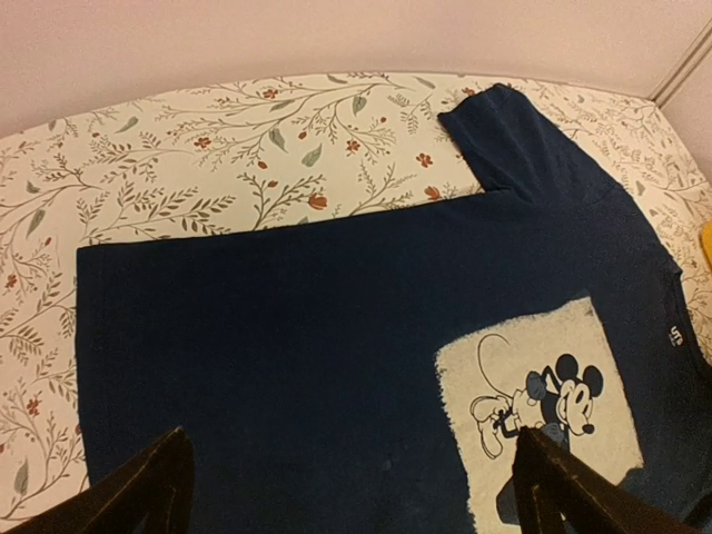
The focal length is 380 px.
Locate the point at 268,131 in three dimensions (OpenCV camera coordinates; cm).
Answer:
(-8.0, -12.4, 34.2)

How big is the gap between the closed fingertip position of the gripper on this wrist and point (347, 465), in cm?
16.0

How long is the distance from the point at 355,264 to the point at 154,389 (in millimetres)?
177

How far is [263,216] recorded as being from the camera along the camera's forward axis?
0.992ft

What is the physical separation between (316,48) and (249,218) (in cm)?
22.0

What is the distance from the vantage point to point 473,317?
290 millimetres

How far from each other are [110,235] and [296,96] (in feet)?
0.752

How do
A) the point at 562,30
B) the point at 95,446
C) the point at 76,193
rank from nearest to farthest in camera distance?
the point at 95,446 < the point at 76,193 < the point at 562,30

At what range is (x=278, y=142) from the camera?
0.338m

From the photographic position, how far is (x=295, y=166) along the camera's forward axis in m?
0.328

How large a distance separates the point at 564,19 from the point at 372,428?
543mm

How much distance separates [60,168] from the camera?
29.1 cm

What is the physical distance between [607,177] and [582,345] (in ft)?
0.788

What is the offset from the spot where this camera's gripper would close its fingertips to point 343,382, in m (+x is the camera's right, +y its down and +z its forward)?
(-0.007, 0.031, 0.160)

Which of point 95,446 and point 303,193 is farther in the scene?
point 303,193

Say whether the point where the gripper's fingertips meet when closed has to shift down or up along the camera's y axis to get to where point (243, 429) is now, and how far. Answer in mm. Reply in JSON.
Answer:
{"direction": "down", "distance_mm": 60}

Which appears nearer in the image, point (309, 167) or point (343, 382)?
point (343, 382)

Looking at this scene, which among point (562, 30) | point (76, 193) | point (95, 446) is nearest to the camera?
point (95, 446)

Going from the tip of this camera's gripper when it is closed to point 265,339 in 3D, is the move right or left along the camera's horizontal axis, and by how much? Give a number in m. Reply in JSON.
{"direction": "left", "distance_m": 0.062}

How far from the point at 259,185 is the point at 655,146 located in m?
0.621

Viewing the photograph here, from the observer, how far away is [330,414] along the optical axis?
243 millimetres

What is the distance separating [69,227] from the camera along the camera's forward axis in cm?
26.9

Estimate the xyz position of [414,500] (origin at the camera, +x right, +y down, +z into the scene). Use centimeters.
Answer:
(4.2, 16.4, 22.4)

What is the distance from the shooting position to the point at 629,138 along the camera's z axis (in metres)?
0.460

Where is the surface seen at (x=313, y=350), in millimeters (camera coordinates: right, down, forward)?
(-28, 62, 260)

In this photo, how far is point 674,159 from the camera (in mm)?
475

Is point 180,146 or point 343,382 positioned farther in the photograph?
point 180,146
